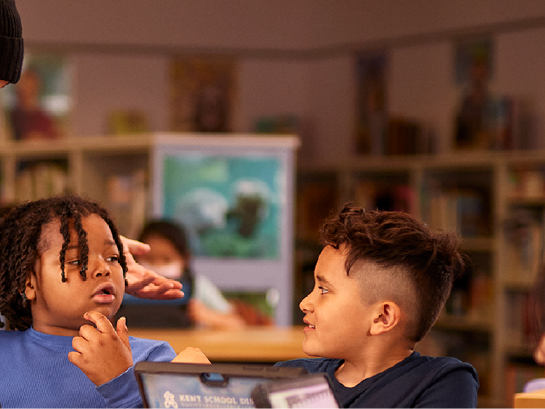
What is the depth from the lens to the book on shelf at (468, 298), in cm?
650.8
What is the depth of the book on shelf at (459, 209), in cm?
637.1
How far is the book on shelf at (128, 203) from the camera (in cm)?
549.2
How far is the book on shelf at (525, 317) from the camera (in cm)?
616.4
